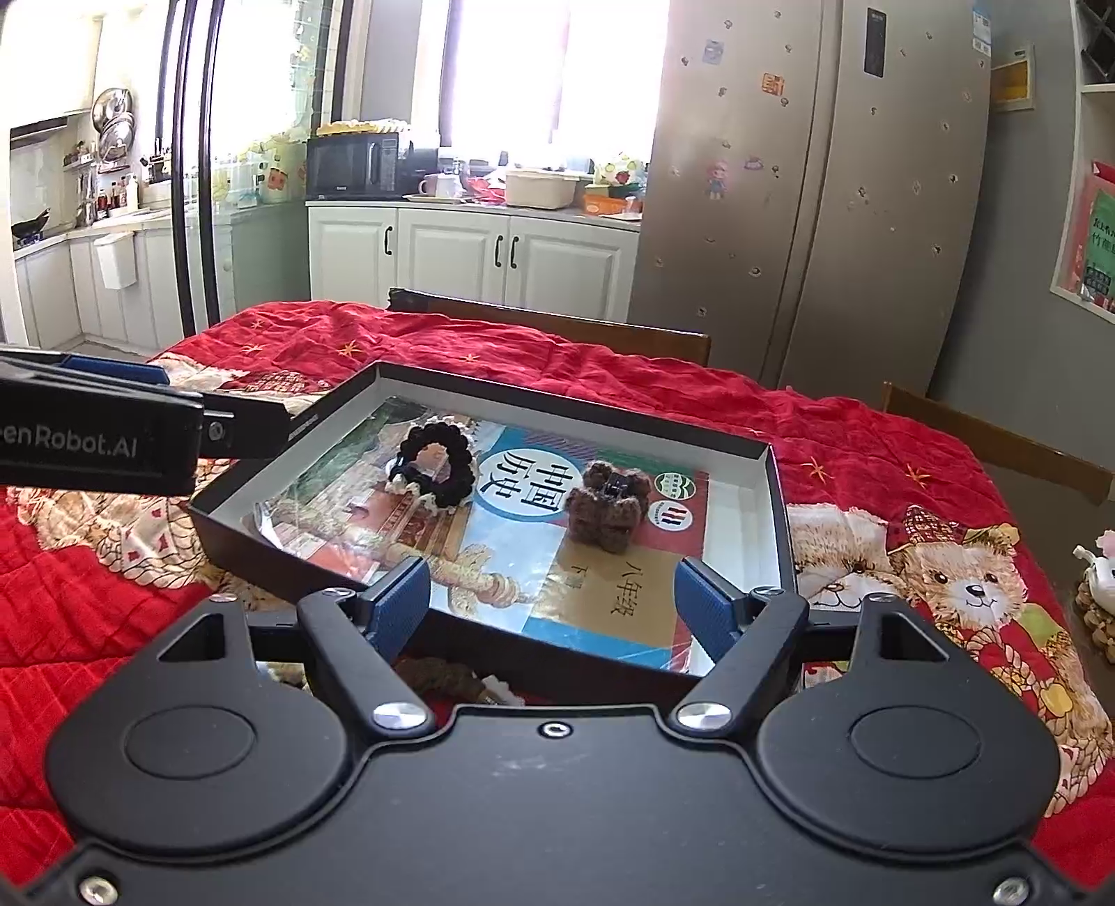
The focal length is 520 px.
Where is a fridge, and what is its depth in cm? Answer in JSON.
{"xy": [822, 133], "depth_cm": 99.7}
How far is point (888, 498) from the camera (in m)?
0.368
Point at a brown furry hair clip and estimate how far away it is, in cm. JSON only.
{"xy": [605, 511], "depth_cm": 28.9}
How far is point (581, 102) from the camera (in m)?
1.795
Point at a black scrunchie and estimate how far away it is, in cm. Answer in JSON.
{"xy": [447, 492], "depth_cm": 30.4}
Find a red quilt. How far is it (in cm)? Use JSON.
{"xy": [892, 504], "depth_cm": 36.0}
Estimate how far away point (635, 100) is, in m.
1.732
